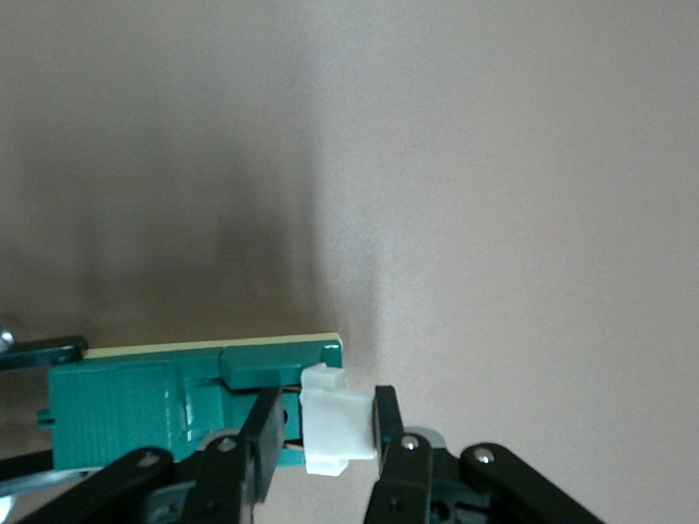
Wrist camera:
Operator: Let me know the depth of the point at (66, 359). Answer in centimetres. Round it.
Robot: Depth: 17 centimetres.
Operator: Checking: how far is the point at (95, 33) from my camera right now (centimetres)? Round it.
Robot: The depth is 19 centimetres.
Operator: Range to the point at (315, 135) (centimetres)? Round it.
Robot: Somewhere near 20 centimetres.
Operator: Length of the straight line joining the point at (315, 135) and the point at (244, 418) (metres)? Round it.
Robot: ~0.13 metres
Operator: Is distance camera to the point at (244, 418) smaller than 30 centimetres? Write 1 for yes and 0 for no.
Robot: 1
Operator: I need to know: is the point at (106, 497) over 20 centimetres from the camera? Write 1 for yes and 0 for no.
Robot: 0
